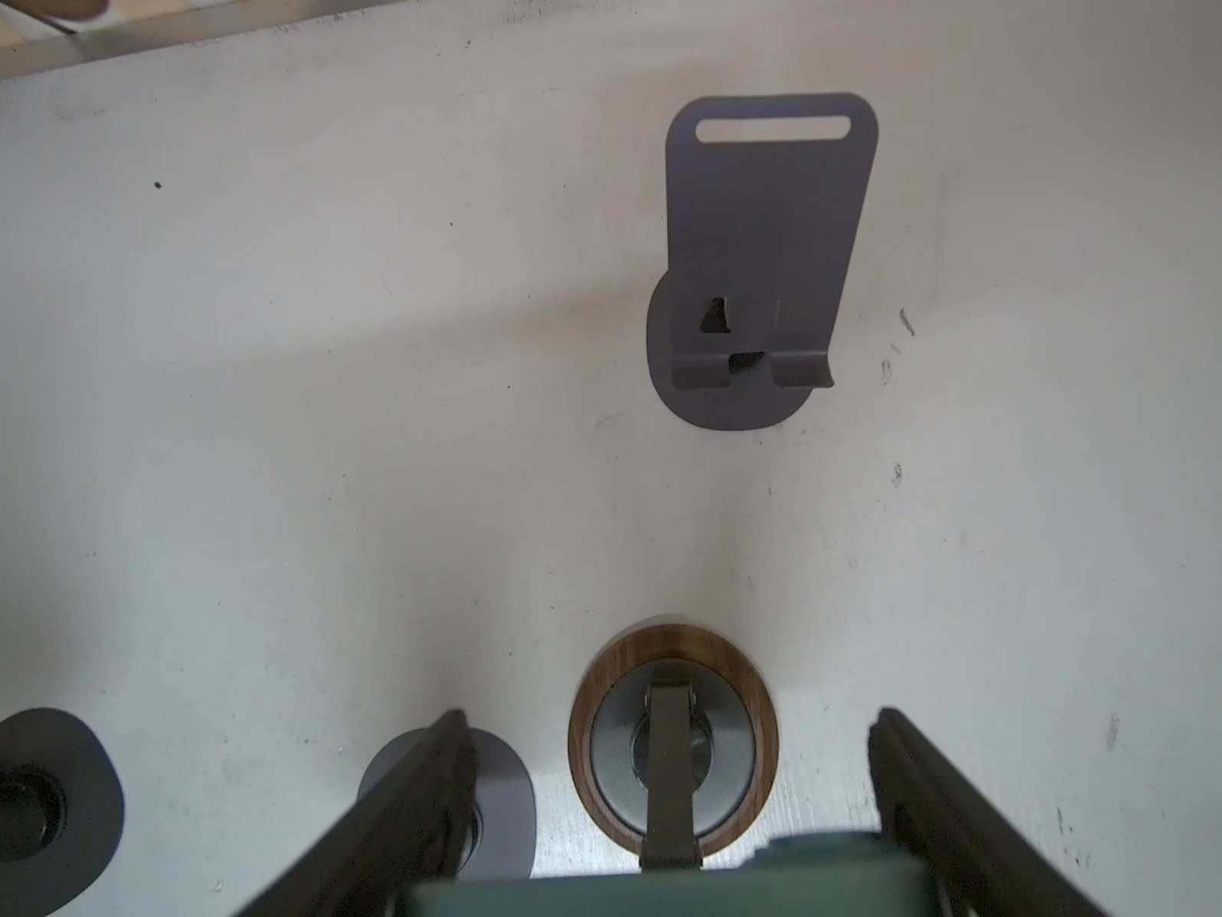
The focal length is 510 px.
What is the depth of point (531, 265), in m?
0.247
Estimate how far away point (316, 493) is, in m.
0.241
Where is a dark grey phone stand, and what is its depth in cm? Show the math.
Position in the image: (764, 202)
Endpoints: (668, 250), (846, 268)
Apparent size = sqrt((846 - 668)^2 + (268 - 250)^2) = 179 px
Real size: about 5.7 cm
Distance from the camera = focal length * real size / apparent size = 510 * 5.7 / 179 = 16.2 cm
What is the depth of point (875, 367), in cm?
24.1
